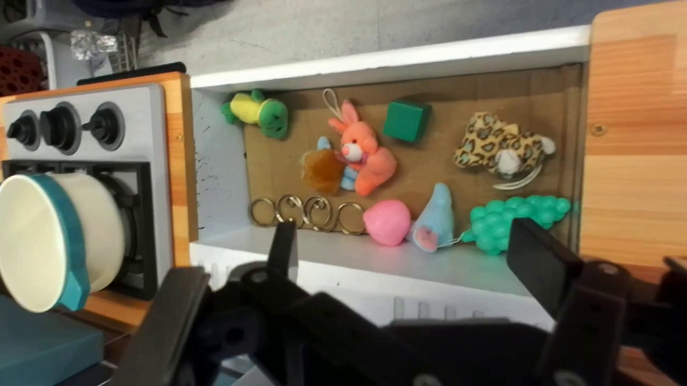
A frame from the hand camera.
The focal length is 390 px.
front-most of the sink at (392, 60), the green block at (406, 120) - the sink
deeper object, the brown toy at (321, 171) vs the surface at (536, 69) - the brown toy at (321, 171)
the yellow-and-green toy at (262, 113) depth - 15.8 inches
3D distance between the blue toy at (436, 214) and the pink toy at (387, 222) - 1.8 inches
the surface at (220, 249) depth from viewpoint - 14.8 inches
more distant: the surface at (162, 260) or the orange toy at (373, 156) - the surface at (162, 260)
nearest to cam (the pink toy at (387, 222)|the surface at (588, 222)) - the surface at (588, 222)
